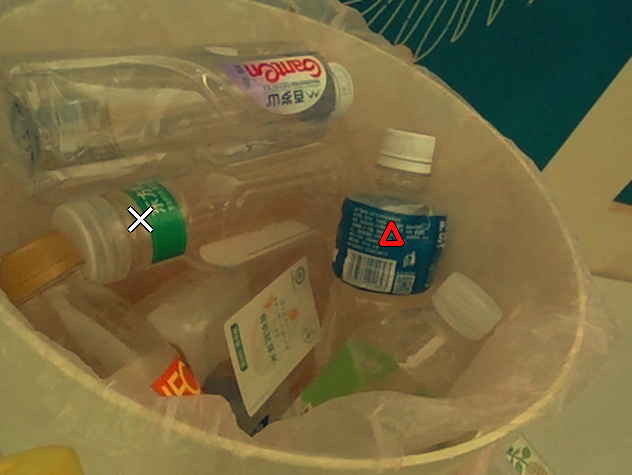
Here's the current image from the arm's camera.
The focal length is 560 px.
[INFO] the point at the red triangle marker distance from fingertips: 0.22 metres
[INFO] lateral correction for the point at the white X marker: left
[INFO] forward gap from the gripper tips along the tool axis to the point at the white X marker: 0.17 metres
